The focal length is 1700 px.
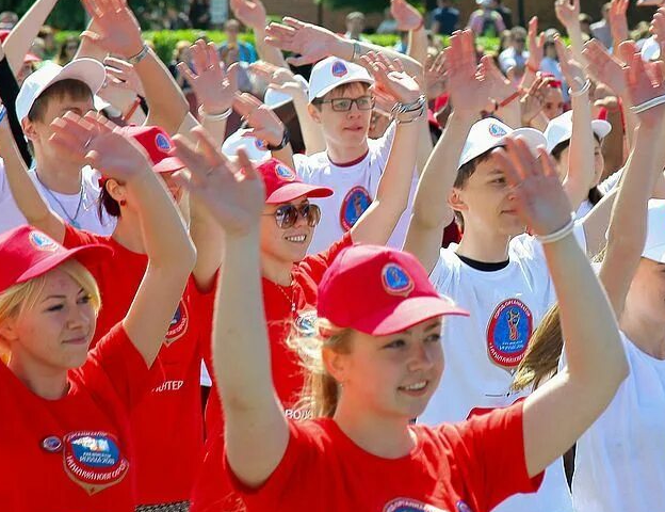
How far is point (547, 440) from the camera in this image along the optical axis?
11.7 ft

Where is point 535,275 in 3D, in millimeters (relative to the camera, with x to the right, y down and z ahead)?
(626, 61, 5225)

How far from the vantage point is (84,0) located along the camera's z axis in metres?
6.01

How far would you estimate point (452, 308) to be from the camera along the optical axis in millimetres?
3390

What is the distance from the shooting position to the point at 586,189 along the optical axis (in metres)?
6.45

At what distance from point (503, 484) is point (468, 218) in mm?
1754

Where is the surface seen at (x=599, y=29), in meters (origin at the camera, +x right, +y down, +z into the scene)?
(3.39, -2.88, 21.47)

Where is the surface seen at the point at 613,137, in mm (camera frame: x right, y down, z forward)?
(1359, -575, 8177)

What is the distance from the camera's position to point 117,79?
6.94m

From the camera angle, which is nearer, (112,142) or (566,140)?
(112,142)

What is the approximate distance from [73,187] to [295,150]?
2.63 meters

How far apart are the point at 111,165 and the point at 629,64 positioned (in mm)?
1447

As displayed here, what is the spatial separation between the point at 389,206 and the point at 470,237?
0.30 m

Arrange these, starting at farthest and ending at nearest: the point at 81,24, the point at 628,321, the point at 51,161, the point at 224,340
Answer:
the point at 81,24 → the point at 51,161 → the point at 628,321 → the point at 224,340

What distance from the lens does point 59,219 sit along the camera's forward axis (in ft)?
17.9

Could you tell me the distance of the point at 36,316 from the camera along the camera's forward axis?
410 centimetres

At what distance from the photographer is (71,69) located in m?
6.37

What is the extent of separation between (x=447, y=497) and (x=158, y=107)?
263 cm

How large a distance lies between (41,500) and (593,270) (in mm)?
1409

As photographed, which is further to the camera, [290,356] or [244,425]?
[290,356]

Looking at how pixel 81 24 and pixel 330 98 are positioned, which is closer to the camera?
pixel 330 98

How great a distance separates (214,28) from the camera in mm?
32418

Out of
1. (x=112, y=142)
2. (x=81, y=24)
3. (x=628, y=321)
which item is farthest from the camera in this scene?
(x=81, y=24)
